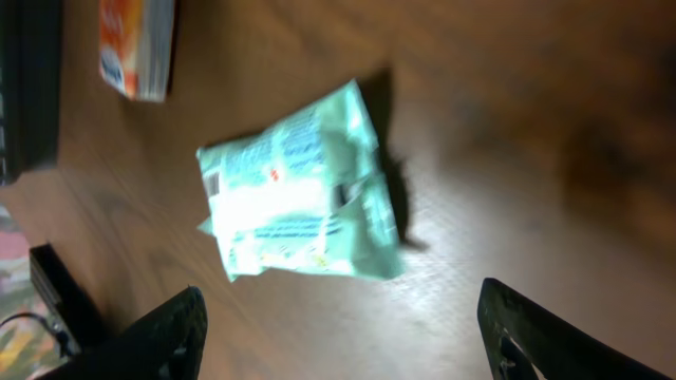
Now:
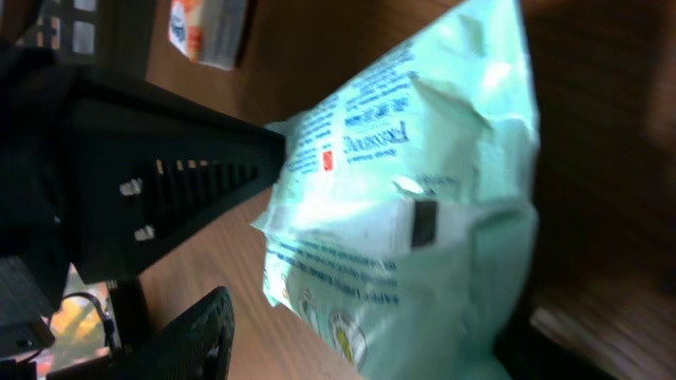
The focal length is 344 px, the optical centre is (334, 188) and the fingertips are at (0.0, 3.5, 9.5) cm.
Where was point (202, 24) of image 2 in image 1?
[137, 69]
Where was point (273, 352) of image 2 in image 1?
[232, 309]
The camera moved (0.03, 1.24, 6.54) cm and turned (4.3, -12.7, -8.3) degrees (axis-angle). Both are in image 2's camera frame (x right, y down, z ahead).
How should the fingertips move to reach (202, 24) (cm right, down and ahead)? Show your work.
Match in image 1: (137, 69)
Lens distortion: small
Without the rotation = (137, 69) rotated by (-4.3, 12.7, 8.3) degrees = (246, 87)
Parallax in y = 87 - 24 = 63 px
Pixels from centre = 87 - 188 = -101 px
Depth = (focal length · move down - pixels from centre · move ahead) / parallax = (344 · 1.24 - (-101) · 6.54) / 63 = (426.56 - (-660.54)) / 63 = 1087.1 / 63 = 17.3 cm
Right of the camera = (x - centre x) · depth / focal length = (202 - 334) · 17.3 / 344 = -6.6 cm
Down from the camera = (y - centre y) · depth / focal length = (24 - 188) · 17.3 / 344 = -8.2 cm
Offset = (right, down, depth) - fingertips = (-6.6, -8.2, 17.3) - (0.0, 3.5, 9.5) = (-6.6, -11.7, 7.8) cm
Between the fingers? no
